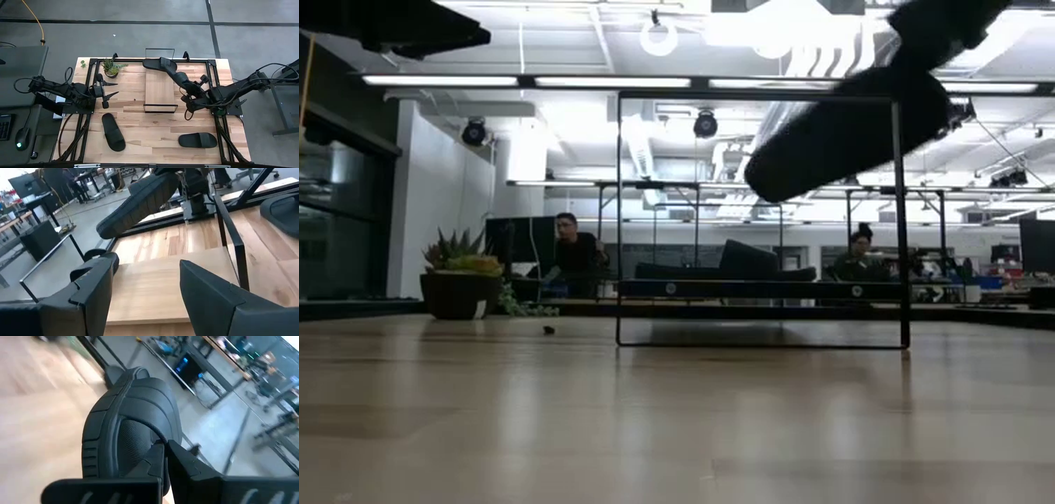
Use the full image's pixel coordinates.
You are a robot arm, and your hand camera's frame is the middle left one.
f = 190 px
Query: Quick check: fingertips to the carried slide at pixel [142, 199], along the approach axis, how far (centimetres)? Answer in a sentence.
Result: Along the gripper's pointing direction, the carried slide at pixel [142, 199] lies ahead of the fingertips by 33.3 centimetres.
